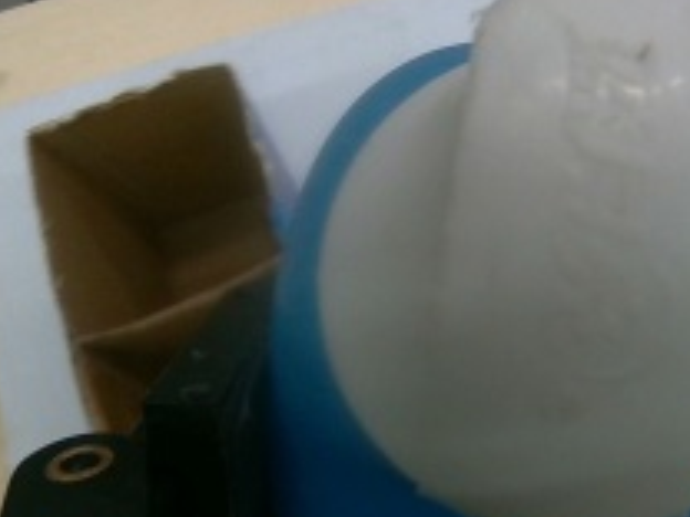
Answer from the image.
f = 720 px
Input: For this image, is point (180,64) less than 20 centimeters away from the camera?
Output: no
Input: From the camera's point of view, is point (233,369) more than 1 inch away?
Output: yes
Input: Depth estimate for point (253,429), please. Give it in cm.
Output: around 7.9 centimeters
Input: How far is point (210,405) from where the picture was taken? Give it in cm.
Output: around 7.2 centimeters
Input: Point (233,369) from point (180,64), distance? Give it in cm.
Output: around 49.0 centimeters
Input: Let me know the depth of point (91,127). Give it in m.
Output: around 0.348 meters
